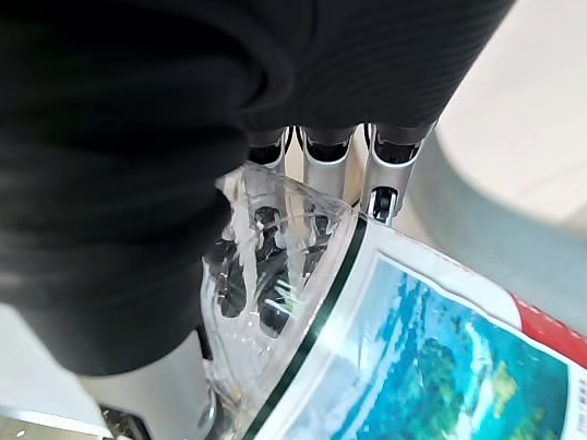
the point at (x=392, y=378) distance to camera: 8.2 cm
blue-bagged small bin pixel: blue-bagged small bin not found
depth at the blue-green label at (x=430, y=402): 8.1 cm
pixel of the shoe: not in the image
